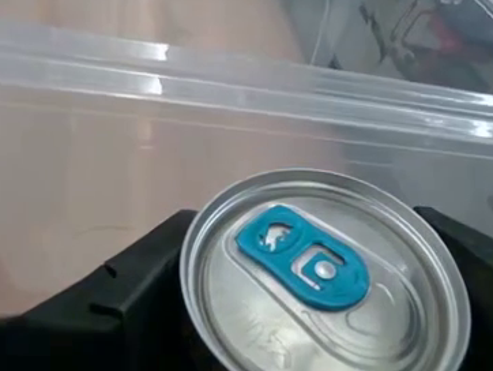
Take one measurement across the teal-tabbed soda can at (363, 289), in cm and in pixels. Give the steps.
Real size ≈ 5.3 cm
Opposite edges: (183, 289), (465, 289)
Size in pixels = 465 - 183 = 282 px
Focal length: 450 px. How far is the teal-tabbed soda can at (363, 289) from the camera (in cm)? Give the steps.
Distance from the camera = focal length * real size / size in pixels = 450 * 5.3 / 282 = 8.5 cm
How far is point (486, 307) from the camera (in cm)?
8.2
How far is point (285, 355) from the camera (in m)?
0.074
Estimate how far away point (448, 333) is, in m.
0.078
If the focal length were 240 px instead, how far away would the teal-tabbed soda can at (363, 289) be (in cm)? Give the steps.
Distance from the camera = focal length * real size / size in pixels = 240 * 5.3 / 282 = 4.5 cm
